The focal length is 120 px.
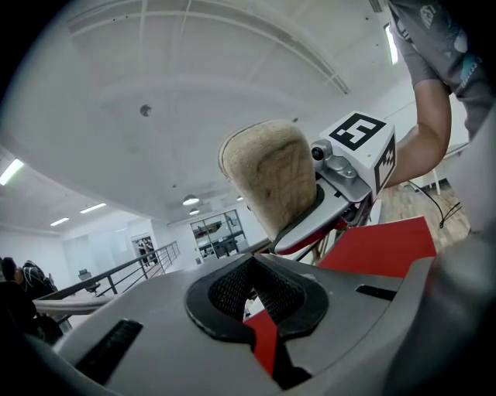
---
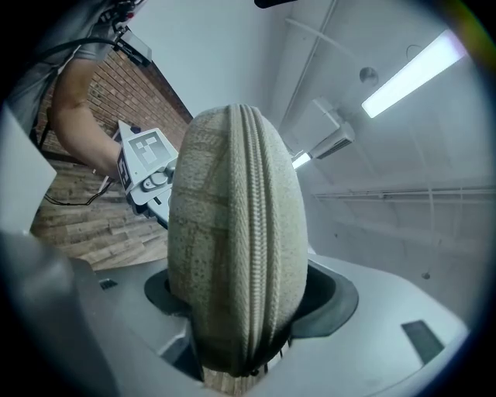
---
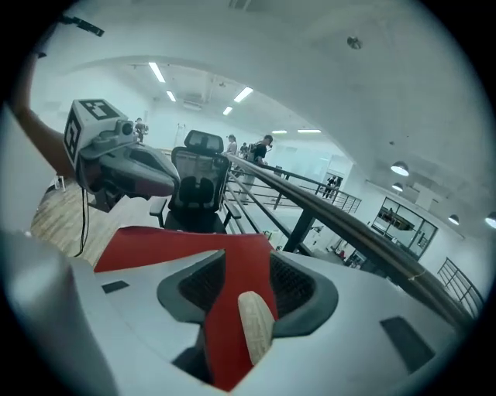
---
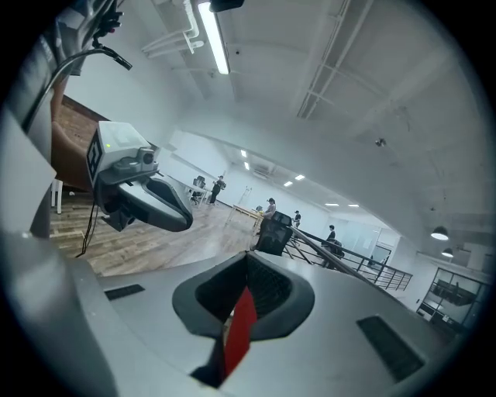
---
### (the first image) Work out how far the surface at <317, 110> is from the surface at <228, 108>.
324 centimetres

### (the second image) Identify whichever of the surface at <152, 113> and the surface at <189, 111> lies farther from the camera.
The surface at <189, 111>

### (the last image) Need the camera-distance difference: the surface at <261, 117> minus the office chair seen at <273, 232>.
76 centimetres

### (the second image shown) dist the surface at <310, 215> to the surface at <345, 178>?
264 centimetres

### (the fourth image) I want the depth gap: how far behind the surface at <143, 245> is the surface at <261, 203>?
507 centimetres

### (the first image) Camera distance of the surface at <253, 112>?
290 centimetres

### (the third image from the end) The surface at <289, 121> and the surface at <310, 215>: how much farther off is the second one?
222 centimetres

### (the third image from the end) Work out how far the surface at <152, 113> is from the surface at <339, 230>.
694 centimetres

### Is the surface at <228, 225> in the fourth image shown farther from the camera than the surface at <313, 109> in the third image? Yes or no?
Yes

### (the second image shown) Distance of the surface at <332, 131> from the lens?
138 centimetres

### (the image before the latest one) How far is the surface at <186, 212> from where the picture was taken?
113 centimetres

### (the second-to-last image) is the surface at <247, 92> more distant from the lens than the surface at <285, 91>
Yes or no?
Yes

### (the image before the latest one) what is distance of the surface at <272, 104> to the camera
440 centimetres

